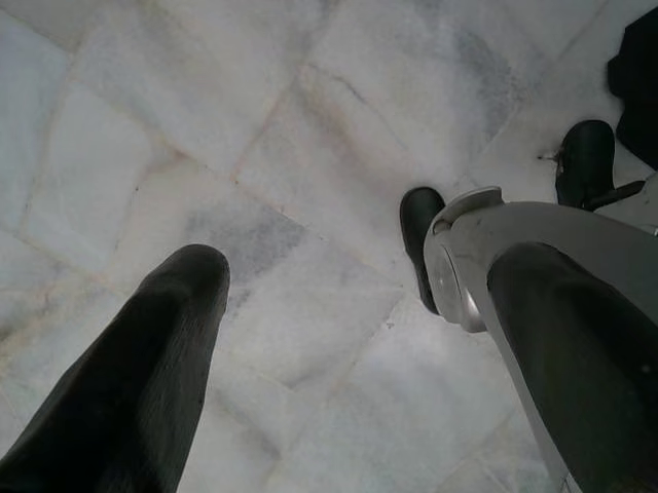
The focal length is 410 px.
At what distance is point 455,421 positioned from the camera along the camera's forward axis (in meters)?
0.68

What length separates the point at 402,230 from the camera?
0.60 meters

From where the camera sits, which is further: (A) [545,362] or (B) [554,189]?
(B) [554,189]

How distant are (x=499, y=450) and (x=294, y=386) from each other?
14.10 inches

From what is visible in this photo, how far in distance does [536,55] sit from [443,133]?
0.16m

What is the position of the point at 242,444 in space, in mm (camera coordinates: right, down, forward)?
(-147, 328, 701)

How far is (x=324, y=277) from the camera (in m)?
0.63

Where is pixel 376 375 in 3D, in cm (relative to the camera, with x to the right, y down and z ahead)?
(7.7, 20.0, 66.5)

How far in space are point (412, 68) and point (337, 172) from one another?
0.571ft

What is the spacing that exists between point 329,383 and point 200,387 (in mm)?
615

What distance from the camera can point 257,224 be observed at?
618 millimetres

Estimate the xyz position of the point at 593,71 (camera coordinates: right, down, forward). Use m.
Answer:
(0.358, -0.244, 0.554)

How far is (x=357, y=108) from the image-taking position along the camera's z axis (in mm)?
578

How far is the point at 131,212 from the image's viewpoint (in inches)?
24.40

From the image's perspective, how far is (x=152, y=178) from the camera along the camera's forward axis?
60.7 centimetres

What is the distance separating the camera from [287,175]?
601 millimetres

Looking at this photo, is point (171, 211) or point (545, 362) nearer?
point (545, 362)

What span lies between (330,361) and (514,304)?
0.59 meters

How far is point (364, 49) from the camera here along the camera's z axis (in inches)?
22.08

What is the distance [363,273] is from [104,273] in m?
0.40

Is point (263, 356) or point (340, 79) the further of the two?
point (263, 356)
